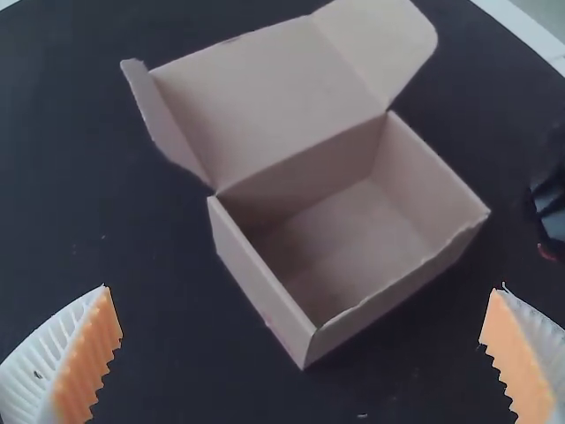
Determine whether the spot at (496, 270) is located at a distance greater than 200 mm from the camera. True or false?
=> True.
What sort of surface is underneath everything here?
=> A dark, nearly black flat surface
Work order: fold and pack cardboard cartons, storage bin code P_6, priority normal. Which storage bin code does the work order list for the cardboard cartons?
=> The work order lists storage bin code P_6.
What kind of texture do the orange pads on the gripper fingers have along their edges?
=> Ridged, with jagged teeth
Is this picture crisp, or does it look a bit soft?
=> It looks a bit soft, with little fine detail visible.
